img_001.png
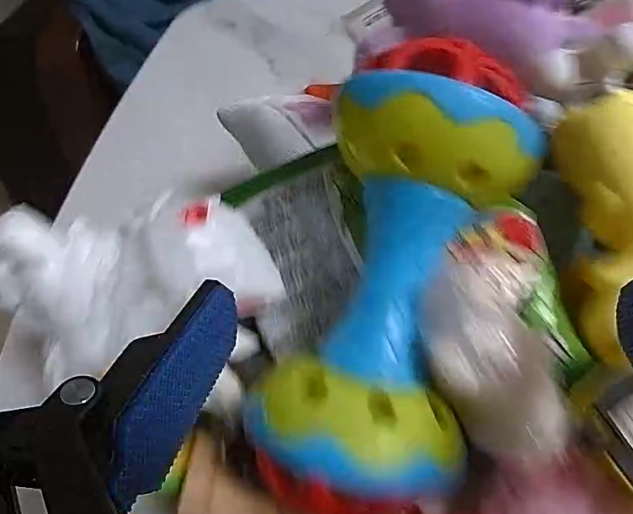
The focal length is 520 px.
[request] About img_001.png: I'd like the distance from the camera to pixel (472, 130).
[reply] 123 mm.
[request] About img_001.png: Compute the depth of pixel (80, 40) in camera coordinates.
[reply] 872 mm.
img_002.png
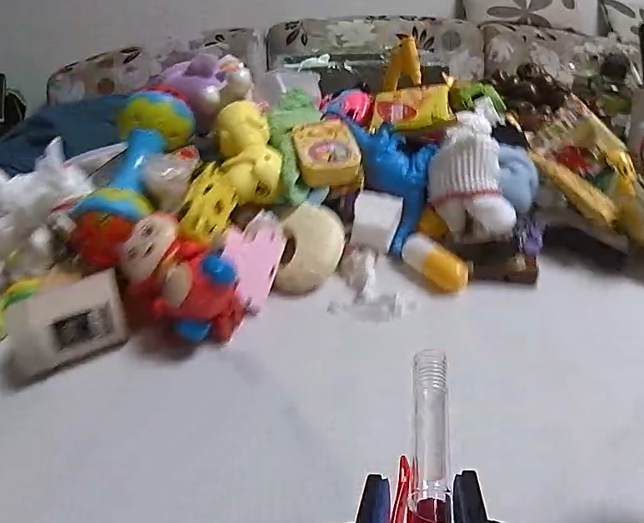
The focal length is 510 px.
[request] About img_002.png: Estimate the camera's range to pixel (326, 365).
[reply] 286 mm.
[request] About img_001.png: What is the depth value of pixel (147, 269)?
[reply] 154 mm.
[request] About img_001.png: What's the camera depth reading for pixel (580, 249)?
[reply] 159 mm.
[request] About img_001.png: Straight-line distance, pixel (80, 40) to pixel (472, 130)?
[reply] 977 mm.
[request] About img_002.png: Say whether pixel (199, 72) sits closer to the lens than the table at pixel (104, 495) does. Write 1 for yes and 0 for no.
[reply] 0
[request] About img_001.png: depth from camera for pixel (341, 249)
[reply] 169 mm.
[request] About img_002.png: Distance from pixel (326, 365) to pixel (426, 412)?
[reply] 160 mm.
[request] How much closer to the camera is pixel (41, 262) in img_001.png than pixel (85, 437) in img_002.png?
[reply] 104 mm.
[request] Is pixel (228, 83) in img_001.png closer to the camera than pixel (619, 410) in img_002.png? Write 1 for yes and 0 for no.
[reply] 0
